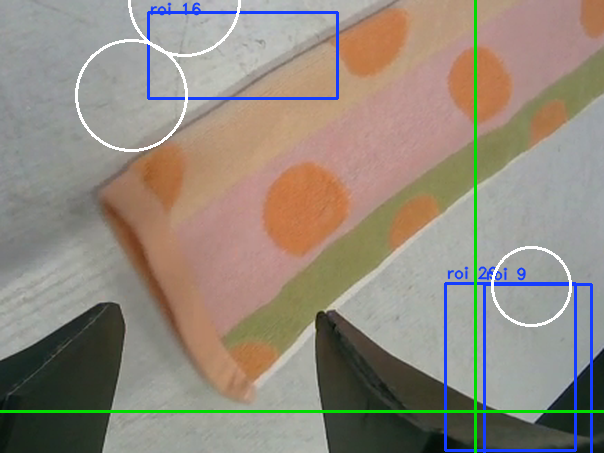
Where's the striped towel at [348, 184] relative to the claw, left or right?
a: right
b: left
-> a: right
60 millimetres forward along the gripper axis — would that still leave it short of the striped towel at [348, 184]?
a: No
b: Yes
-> b: Yes
